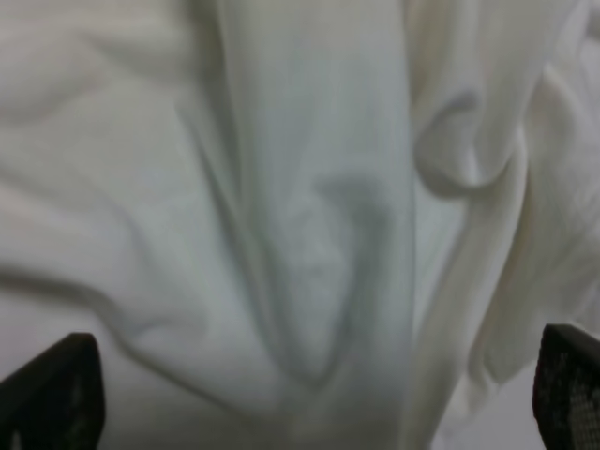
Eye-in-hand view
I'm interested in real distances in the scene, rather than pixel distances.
**Question:** Find the distance between the spot at pixel (x=554, y=421) and the spot at pixel (x=578, y=398). Spell it out.
**Answer:** One centimetre.

**Question:** What distance is the spot at pixel (x=482, y=397) from the camera at? Spell it out.
**Answer:** Fifteen centimetres.

**Question:** How much distance lies between the spot at pixel (x=495, y=427) and the spot at pixel (x=79, y=357), point to point? Spell it out.
**Answer:** Twelve centimetres.

**Question:** I want the one farther from the camera, the spot at pixel (x=495, y=427) or the spot at pixel (x=595, y=420).
**Answer:** The spot at pixel (x=495, y=427).

**Question:** How far does the camera sit from the spot at pixel (x=71, y=338)? Spell it out.
**Answer:** Eleven centimetres.

**Question:** What's the depth to the spot at pixel (x=578, y=398)? Spell it out.
**Answer:** Ten centimetres.

**Question:** Tell me how far into the scene the spot at pixel (x=554, y=421) sits, measured from the camera. Spell it out.
**Answer:** Eleven centimetres.

**Question:** Guess how far the spot at pixel (x=79, y=357) is from the lens. Spell it out.
**Answer:** Eleven centimetres.

